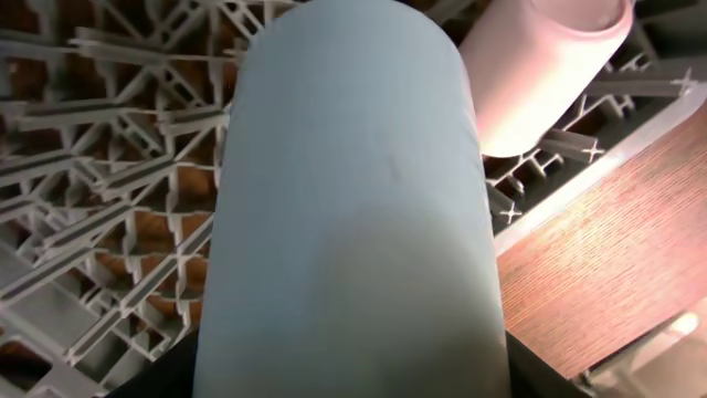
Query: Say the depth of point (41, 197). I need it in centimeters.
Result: 27.4 centimeters
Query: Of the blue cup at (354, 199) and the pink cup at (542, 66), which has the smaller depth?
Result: The blue cup
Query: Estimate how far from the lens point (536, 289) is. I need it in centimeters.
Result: 32.2 centimeters
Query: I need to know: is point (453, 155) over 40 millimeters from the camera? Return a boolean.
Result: True
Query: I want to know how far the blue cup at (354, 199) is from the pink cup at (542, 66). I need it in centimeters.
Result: 14.6 centimeters
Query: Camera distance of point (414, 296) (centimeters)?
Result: 6.2 centimeters
